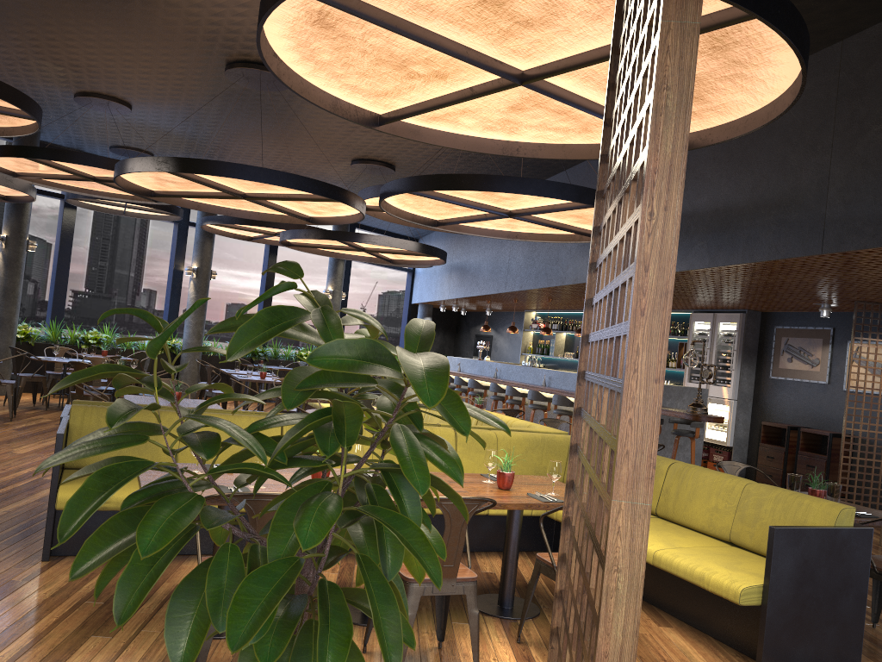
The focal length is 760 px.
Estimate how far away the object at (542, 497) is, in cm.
457.4
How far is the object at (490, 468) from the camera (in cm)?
493.4
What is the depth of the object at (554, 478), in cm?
473.2
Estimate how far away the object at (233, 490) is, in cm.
384.5
